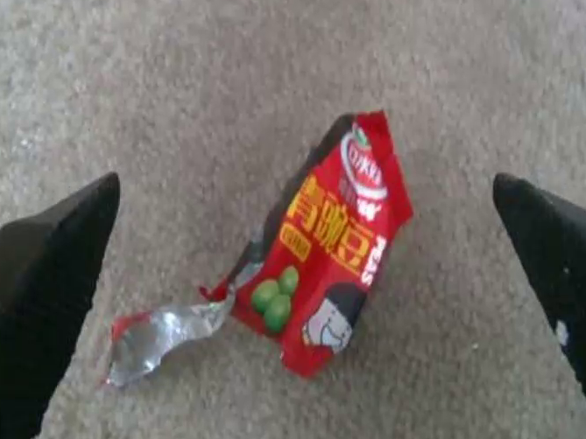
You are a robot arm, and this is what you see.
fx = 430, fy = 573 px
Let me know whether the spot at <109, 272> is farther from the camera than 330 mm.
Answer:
nope
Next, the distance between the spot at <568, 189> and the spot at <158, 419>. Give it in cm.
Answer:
16 cm
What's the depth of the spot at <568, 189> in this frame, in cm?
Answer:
16 cm
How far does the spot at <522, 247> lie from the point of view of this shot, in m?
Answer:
0.11 m
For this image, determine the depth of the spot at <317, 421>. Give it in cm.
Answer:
14 cm
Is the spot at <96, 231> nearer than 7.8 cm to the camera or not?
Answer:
nope
